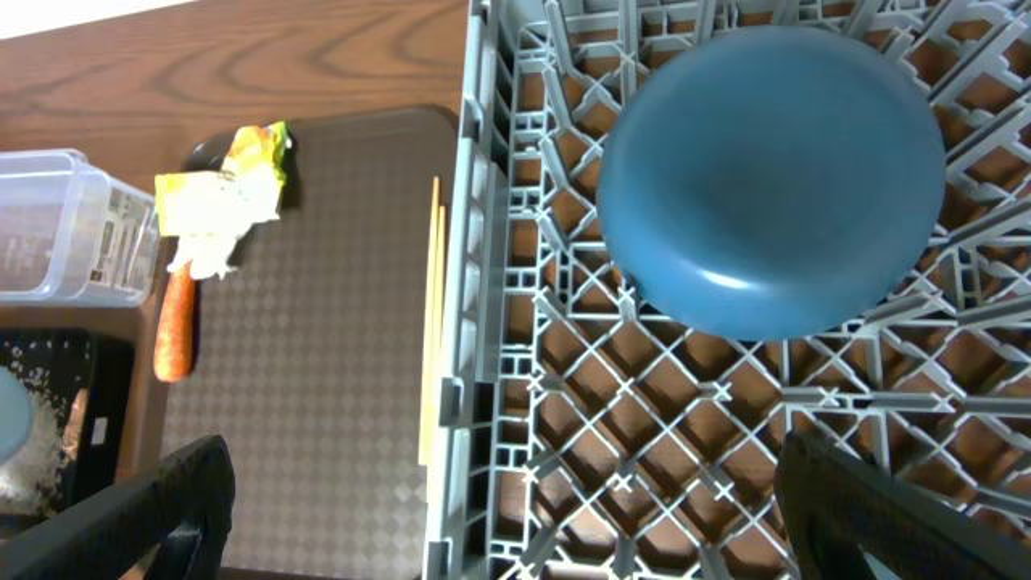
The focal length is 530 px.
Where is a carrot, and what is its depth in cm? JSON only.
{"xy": [173, 345], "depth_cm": 47.1}
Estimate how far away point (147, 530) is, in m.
0.070
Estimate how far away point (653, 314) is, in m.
0.381
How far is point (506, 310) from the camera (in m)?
0.411
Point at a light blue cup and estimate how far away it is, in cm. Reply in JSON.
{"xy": [770, 194], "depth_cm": 28.3}
